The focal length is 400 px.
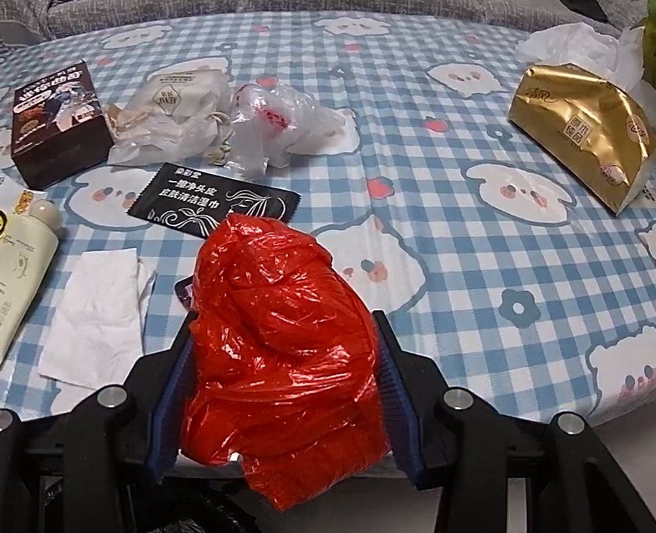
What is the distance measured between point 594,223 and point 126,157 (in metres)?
0.41

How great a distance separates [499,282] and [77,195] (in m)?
0.33

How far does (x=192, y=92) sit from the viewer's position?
29.6cm

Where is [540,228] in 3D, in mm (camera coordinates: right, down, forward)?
(173, -26, 287)

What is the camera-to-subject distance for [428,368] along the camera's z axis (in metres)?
0.09

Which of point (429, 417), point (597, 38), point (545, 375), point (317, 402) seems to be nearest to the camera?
point (429, 417)

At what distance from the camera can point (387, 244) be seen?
268 mm

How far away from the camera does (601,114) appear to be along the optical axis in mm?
288

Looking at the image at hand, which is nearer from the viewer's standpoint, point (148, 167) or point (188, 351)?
point (188, 351)

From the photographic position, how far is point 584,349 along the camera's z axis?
0.743 feet

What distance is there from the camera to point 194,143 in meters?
0.29

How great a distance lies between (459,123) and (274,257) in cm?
32.5

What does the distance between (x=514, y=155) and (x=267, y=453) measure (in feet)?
1.14

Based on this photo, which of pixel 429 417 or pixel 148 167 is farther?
pixel 148 167

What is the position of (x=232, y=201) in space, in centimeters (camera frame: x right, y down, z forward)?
(-6.9, -4.7, 27.9)

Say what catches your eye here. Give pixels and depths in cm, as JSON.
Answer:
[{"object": "table", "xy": [408, 77], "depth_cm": 41.2}, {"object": "white tissue", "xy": [97, 314], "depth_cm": 20.8}, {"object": "crumpled red plastic bag", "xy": [279, 340], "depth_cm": 9.9}, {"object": "cream tube", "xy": [12, 282], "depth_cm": 20.8}, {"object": "dark box", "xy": [58, 121], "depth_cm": 26.1}, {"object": "gold packet", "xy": [585, 135], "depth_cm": 30.2}]

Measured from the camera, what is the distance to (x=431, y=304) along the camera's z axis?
0.24 m

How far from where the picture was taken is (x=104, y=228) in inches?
10.21
